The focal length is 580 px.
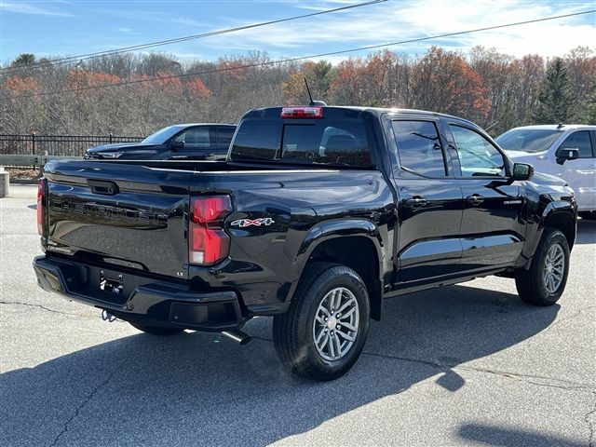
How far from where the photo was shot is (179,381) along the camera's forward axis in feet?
13.6

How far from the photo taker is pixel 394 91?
74062mm

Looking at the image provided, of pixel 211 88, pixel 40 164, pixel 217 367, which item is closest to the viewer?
pixel 217 367

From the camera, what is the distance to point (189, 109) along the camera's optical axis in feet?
172

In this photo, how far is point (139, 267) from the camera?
3688 millimetres

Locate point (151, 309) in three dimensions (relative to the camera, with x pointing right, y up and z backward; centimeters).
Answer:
(-88, -52, -350)

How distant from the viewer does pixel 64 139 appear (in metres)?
26.0

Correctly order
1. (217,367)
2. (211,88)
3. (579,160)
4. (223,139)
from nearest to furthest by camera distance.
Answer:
1. (217,367)
2. (579,160)
3. (223,139)
4. (211,88)

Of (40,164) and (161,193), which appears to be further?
(40,164)

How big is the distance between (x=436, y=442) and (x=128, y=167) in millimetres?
2491

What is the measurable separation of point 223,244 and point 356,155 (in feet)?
5.60

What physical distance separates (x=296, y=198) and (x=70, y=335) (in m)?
2.55

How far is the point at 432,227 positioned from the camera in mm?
4844

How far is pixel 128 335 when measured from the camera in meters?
5.11

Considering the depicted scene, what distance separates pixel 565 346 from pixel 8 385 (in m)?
4.41

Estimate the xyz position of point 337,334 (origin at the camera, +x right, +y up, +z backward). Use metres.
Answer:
(0.29, -0.80, -4.21)

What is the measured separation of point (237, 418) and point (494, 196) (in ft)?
10.6

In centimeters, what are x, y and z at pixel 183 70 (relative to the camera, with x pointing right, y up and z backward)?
(-1263, 1696, -6456)

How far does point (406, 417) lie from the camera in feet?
12.0

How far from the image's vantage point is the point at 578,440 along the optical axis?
3422 millimetres

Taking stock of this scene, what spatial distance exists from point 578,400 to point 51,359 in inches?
151

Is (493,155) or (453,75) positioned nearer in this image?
(493,155)

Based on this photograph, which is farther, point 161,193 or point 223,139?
point 223,139
